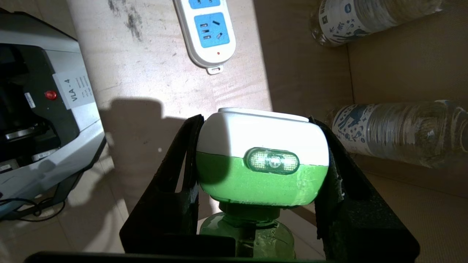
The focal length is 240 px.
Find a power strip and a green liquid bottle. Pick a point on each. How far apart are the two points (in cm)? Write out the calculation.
Power strip: pixel (203, 14), depth ≈ 25.2 cm
Green liquid bottle: pixel (246, 222), depth ≈ 8.2 cm
Gap across the image ≈ 16.4 cm
Depth gap = 25.2 - 8.2 = 17.0 cm
Straight-line distance = √(gap across the image² + depth gap²) = √(16.4² + 17.0²) = 23.6 cm
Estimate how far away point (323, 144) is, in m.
0.080
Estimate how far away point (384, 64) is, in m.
0.315
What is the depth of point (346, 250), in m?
0.066
